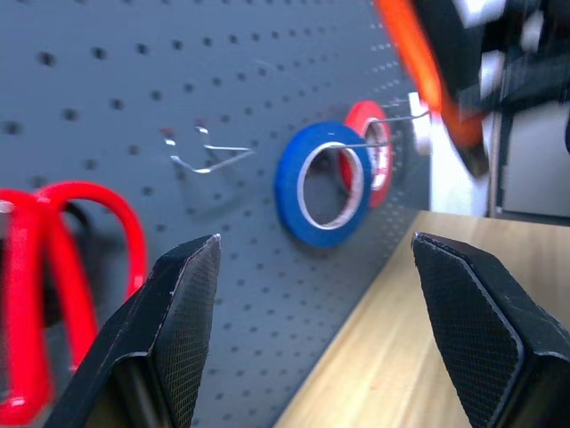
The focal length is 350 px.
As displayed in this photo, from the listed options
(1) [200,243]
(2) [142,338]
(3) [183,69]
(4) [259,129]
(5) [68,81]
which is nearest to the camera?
(2) [142,338]

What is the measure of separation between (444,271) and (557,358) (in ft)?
0.11

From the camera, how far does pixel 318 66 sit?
324mm

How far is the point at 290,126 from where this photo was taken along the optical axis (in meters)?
0.30

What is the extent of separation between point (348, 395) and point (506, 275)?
1.055 feet

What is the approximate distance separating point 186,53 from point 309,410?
33.1 centimetres

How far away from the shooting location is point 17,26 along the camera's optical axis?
0.487 feet

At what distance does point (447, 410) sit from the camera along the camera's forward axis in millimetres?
314

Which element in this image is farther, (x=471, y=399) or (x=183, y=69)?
(x=183, y=69)

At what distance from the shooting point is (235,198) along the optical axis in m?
0.26

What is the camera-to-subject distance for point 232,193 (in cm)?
25.5

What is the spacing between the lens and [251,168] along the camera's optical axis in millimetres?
268

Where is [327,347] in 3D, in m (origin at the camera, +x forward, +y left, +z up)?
(0.407, -0.049, -0.153)

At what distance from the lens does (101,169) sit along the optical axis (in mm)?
180

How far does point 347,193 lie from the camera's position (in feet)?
1.22

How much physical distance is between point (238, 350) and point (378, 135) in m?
0.28

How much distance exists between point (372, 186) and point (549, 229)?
37.7 cm

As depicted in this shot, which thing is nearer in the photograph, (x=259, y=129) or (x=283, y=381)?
(x=259, y=129)

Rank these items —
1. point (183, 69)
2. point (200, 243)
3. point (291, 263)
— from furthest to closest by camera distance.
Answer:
1. point (291, 263)
2. point (183, 69)
3. point (200, 243)

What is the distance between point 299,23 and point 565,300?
1.412 ft

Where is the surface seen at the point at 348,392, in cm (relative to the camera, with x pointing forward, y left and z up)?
(35.1, -6.4, -17.9)

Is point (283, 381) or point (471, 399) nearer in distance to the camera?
point (471, 399)

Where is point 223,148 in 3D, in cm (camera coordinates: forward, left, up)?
(23.6, 4.2, 4.6)
